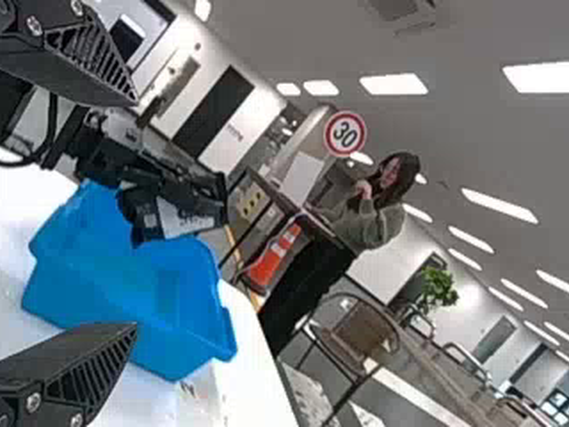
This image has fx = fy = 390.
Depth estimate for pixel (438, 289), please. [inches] 249.6 in
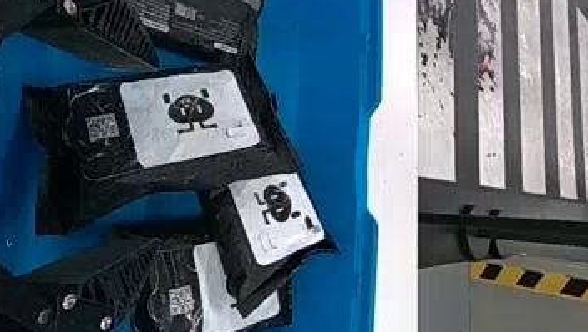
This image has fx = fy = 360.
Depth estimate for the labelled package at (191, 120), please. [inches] 7.8 in
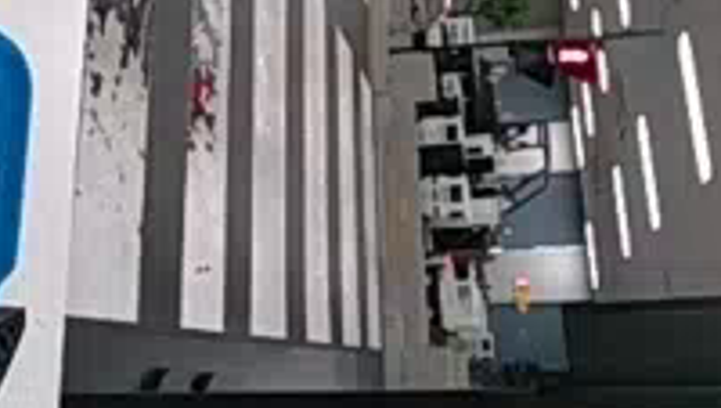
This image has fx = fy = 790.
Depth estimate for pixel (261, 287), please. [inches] 136.5 in
